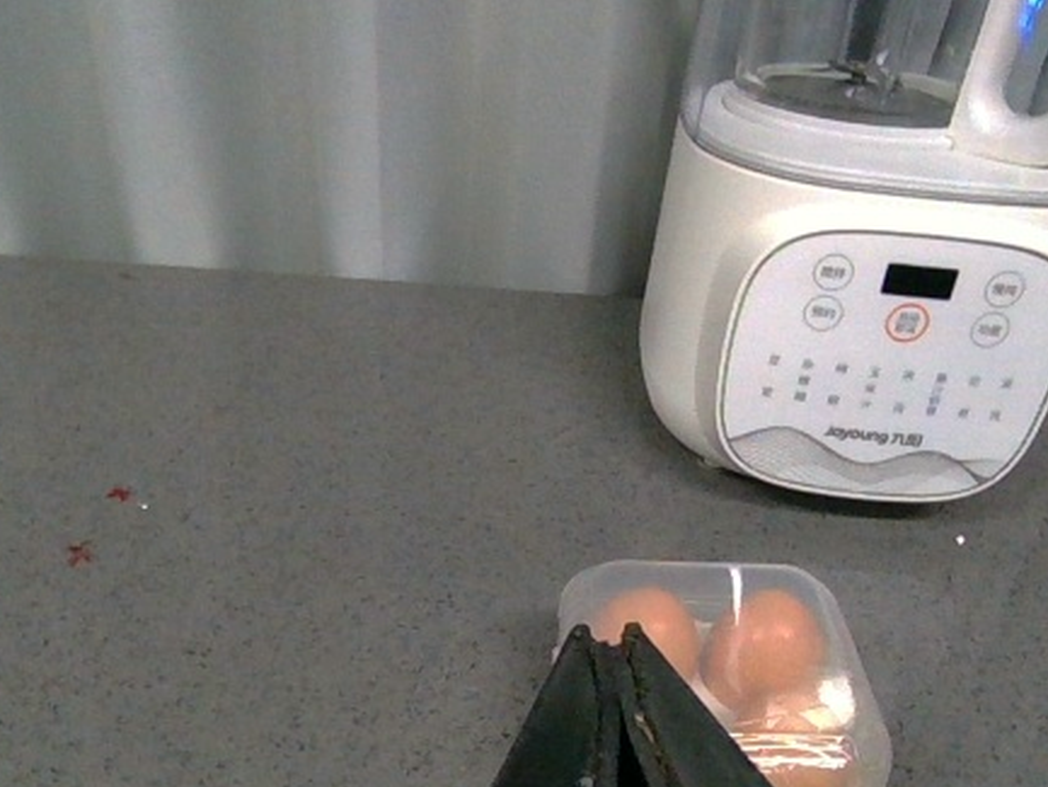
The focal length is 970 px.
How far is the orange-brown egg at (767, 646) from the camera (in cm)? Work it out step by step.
True size ~ 4.0 cm
Opposite edges: (702, 668), (819, 629)
Size in pixels = sqrt((819 - 702)**2 + (668 - 629)**2) = 123 px
Distance from the camera = focal length * true size / size in pixels = 970 * 4.0 / 123 = 31.5 cm
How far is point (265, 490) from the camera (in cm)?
47.8
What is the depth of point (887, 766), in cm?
28.0
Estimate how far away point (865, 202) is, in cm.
40.2
